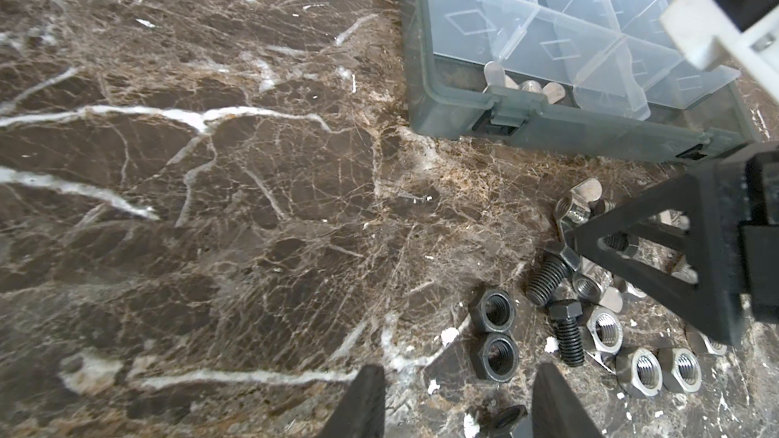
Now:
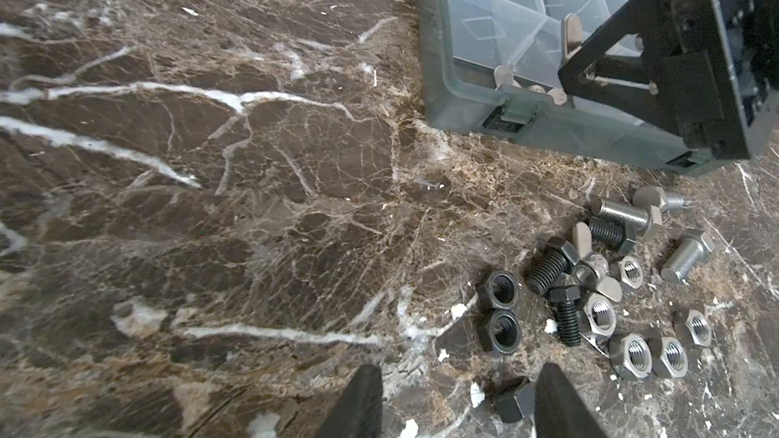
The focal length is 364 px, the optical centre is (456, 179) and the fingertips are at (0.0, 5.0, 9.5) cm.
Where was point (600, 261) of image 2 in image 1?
[602, 272]
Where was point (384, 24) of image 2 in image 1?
[363, 23]
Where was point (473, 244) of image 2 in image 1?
[464, 260]
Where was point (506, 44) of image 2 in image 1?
[496, 38]
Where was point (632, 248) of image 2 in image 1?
[637, 251]
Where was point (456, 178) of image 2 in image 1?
[444, 188]
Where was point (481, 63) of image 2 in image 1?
[471, 59]
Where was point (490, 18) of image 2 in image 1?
[477, 10]
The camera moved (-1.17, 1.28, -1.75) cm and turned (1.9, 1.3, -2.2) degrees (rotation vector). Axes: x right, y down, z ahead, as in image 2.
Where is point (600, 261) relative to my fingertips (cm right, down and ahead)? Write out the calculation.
In image 1: (602, 272)
Lens distortion: small
Without the rotation = (602, 272) rotated by (-1.9, -1.3, 2.2) degrees = (590, 290)
Shift in y = 290 - 261 = 29 px
Pixels from centre = 290 - 179 = 111 px
Depth = (focal length × move down - pixels from centre × move ahead) / shift = (364 × 1.28 - 111 × (-1.75)) / 29 = (465.92 - (-194.25)) / 29 = 660.17 / 29 = 22.8 cm
Right of the camera ≈ 9.0 cm
Down from the camera ≈ 4.8 cm
Offset = (right, down, depth) - fingertips = (9.0, 4.8, 22.8) - (0.0, 5.0, 9.5) = (9.0, -0.2, 13.3) cm
Would closing now pinch that exact spot? no
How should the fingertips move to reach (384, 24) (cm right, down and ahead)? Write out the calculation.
In image 1: (363, 23)
Lens distortion: small
Without the rotation = (363, 23) rotated by (-1.9, -1.3, 2.2) degrees = (361, 33)
Shift in x = 361 - 384 = -23 px
Pixels from centre = 361 - 456 = -95 px
Depth = (focal length × move right - pixels from centre × move ahead) / shift = (364 × (-1.17) - (-95) × (-1.75)) / (-23) = (-425.88 - 166.25) / (-23) = -592.13 / (-23) = 25.7 cm
Right of the camera ≈ -5.1 cm
Down from the camera ≈ -10.3 cm
Offset = (right, down, depth) - fingertips = (-5.1, -10.3, 25.7) - (0.0, 5.0, 9.5) = (-5.1, -15.3, 16.2) cm
Would closing now pinch that exact spot? no
